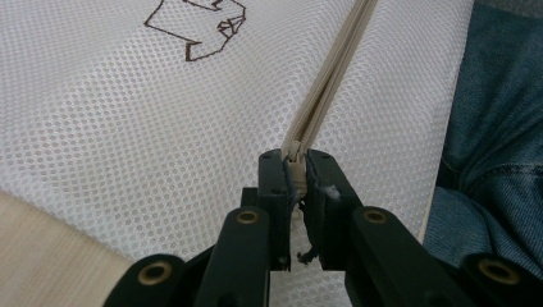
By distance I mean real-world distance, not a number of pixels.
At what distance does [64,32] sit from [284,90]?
0.523 feet

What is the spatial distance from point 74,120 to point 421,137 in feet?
0.690

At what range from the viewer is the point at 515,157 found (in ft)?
0.717

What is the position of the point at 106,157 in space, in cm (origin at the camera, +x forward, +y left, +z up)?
(15.5, 9.2, -0.2)

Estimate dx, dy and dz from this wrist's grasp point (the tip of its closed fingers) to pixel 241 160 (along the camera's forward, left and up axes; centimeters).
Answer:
(2.9, 2.5, 0.4)

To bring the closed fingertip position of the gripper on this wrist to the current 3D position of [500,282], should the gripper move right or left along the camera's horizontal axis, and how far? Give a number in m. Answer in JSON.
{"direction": "right", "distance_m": 0.034}

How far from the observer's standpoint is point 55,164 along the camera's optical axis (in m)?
0.151

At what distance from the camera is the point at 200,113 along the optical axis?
17.0 centimetres

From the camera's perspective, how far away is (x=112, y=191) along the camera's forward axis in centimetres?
14.8

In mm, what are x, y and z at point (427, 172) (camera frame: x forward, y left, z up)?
(159, -89, -11)

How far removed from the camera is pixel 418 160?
16.2 cm

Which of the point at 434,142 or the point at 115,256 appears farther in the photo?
the point at 434,142

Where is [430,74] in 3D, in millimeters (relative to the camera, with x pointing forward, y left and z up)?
(191, -110, 55)

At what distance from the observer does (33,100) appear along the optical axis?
16.6cm

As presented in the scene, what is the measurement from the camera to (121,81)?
0.176 metres

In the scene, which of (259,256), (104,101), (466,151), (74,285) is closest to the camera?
(259,256)

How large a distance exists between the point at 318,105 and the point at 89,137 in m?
0.132

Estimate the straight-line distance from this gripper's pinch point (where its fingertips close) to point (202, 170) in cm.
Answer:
5.6

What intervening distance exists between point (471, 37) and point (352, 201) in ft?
0.882

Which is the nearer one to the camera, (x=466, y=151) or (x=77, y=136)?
(x=77, y=136)

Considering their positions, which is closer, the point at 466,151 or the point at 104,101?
the point at 104,101

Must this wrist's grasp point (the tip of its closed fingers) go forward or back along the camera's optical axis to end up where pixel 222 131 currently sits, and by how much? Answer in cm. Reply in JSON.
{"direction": "forward", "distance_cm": 5.0}

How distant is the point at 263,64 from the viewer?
182mm

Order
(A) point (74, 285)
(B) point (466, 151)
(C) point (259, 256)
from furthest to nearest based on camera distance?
1. (B) point (466, 151)
2. (A) point (74, 285)
3. (C) point (259, 256)

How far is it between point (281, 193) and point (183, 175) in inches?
3.35

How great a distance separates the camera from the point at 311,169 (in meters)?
0.092

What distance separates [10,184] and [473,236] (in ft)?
0.957
